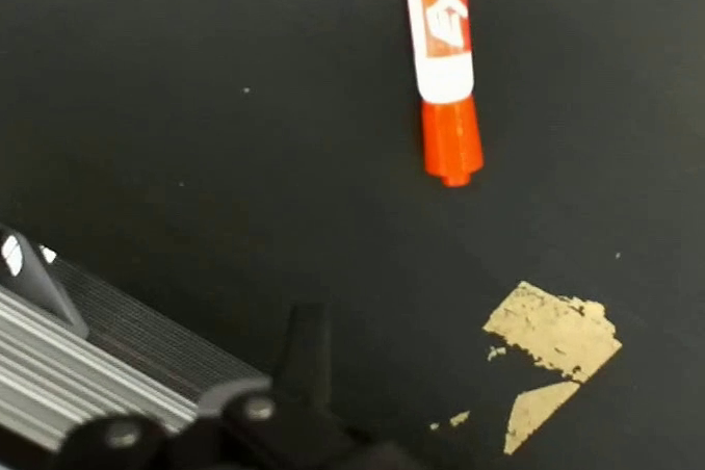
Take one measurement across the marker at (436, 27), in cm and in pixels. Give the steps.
True size ≈ 1.7 cm
Opposite edges: (411, 29), (469, 25)
Size in the image = √((469 − 411)² + (29 − 25)²) = 58 px
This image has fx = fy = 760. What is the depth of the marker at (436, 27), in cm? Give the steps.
Distance from the camera = focal length × true size ÷ size in the image = 760 × 1.7 ÷ 58 = 22.3 cm
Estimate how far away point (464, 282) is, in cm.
28.0
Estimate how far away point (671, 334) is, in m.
0.30
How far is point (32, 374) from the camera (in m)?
0.21
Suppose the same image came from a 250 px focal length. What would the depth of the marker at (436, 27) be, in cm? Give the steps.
Distance from the camera = focal length × true size ÷ size in the image = 250 × 1.7 ÷ 58 = 7.3 cm
